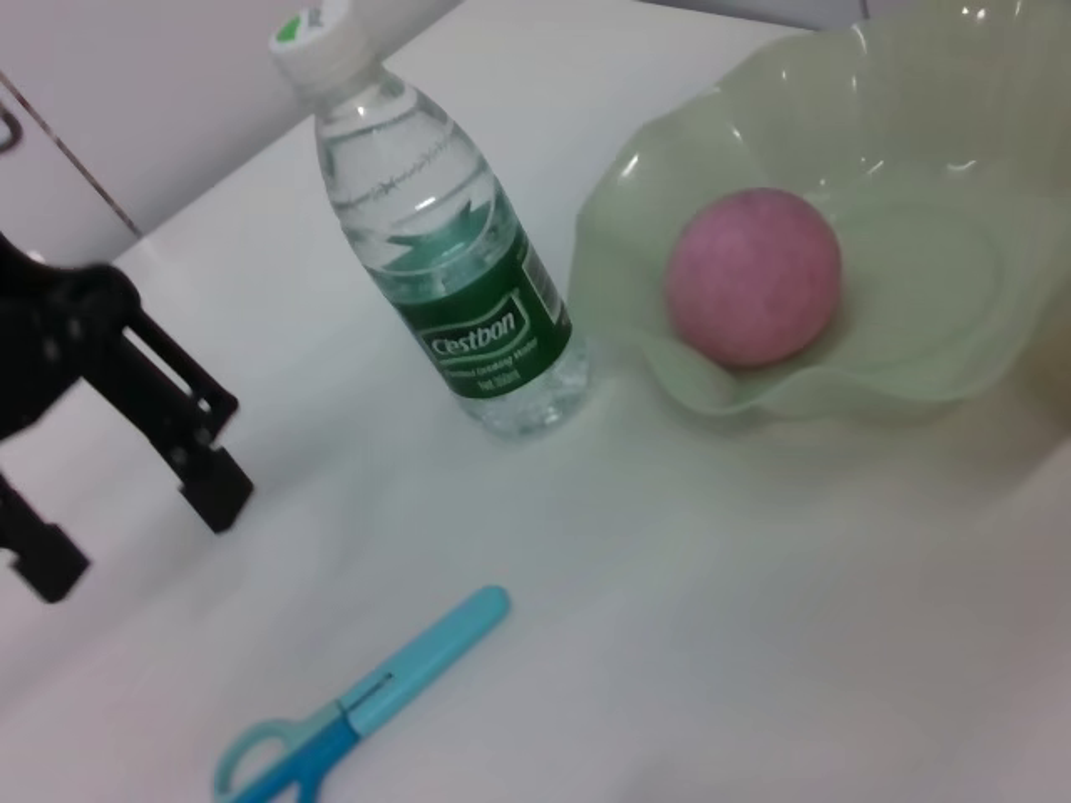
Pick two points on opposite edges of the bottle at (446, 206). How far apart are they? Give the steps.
True size ≈ 5.7 cm
Endpoints: (362, 260), (494, 176)
Size in pixels = √((494 - 362)² + (260 - 176)²) = 156 px
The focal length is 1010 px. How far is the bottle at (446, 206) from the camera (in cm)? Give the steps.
Distance = focal length · true size / size in pixels = 1010 · 5.7 / 156 = 36.9 cm
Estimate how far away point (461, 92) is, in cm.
68.6
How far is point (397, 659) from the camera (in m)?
0.360
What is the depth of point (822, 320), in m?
0.369
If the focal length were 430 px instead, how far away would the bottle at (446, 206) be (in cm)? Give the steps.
Distance = focal length · true size / size in pixels = 430 · 5.7 / 156 = 15.7 cm
